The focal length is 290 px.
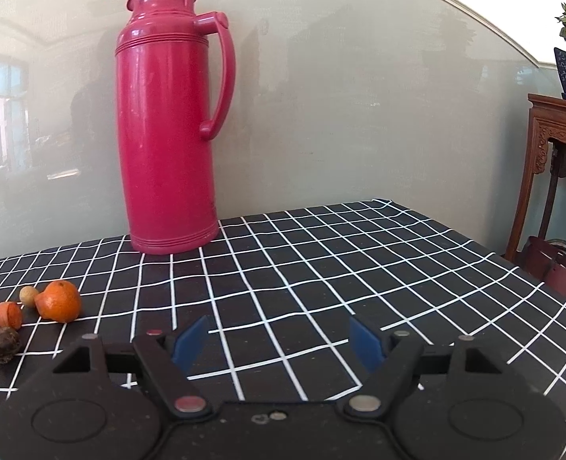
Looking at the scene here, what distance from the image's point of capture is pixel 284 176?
0.53 metres

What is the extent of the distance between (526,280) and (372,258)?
21.7 cm

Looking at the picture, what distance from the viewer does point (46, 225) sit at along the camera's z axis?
39.7cm

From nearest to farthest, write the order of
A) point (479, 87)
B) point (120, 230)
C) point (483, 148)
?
point (120, 230), point (479, 87), point (483, 148)

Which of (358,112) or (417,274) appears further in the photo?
(358,112)

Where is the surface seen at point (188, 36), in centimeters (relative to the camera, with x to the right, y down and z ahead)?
(-11.5, -24.1, 29.5)

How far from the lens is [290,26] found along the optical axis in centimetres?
43.8

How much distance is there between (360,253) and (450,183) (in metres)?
0.49

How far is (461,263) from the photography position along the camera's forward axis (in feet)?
1.10

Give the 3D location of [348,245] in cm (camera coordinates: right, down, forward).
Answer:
(8.8, 2.1, 39.2)

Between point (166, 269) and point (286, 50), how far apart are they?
16.09 inches

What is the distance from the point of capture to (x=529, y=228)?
879 millimetres

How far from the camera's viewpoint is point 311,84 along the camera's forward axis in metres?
0.49

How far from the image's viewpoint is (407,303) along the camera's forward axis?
26.5 cm

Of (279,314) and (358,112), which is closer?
(279,314)

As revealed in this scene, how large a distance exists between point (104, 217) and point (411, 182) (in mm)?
641

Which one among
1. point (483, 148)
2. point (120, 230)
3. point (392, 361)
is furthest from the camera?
point (483, 148)

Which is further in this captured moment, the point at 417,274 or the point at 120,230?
the point at 120,230

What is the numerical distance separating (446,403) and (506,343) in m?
0.23

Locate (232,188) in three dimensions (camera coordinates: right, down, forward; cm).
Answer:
(-8.6, -7.2, 50.5)

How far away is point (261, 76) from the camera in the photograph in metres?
0.46

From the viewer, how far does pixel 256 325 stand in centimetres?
24.2

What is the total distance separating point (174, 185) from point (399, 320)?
0.30 m
